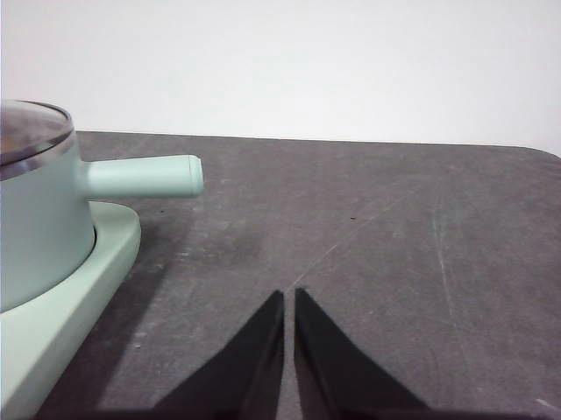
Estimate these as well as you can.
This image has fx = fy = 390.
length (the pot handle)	8.0 cm
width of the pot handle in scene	2.7 cm
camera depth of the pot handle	27.8 cm
